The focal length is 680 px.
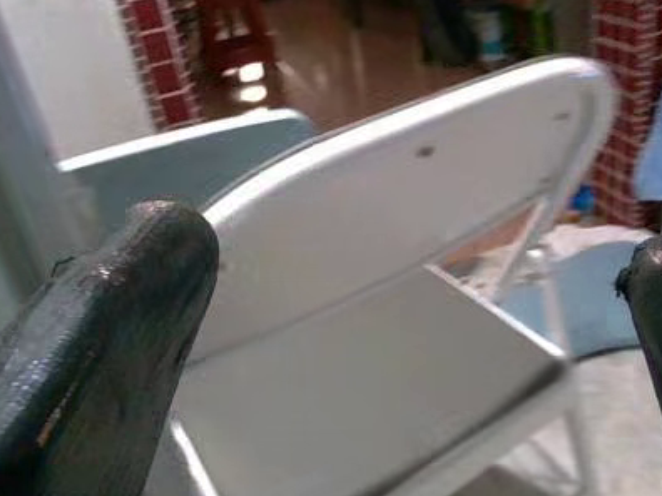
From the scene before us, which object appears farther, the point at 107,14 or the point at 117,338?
the point at 107,14

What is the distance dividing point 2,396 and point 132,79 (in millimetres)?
1073

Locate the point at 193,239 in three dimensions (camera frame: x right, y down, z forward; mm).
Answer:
(-19, -1, 97)

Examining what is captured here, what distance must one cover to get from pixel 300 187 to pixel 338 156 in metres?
0.030

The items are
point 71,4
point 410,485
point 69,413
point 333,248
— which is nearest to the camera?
point 69,413

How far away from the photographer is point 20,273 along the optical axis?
0.368 m

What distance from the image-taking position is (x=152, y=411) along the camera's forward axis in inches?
3.22

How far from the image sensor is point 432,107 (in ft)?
1.398

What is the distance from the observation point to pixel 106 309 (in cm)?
7.3

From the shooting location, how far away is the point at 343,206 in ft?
1.458

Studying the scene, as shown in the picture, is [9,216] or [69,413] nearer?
[69,413]

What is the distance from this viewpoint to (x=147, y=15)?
3.332ft

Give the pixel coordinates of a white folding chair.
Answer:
(400, 308)

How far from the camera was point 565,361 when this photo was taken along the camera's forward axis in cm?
72.2

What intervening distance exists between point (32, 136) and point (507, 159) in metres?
0.343

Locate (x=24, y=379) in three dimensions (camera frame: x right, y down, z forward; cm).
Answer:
(-2.8, 1.2, 6.5)

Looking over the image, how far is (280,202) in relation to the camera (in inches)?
15.79

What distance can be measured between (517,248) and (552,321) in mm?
93
